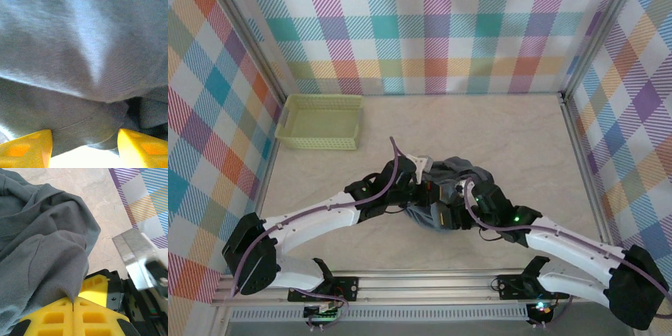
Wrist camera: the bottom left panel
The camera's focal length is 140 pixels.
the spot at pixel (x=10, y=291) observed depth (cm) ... 8.7
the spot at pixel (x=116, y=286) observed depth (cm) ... 16.0
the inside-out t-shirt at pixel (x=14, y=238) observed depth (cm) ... 16.7
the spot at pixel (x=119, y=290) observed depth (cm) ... 16.3
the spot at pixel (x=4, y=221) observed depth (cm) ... 16.2
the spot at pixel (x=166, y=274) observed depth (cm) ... 9.5
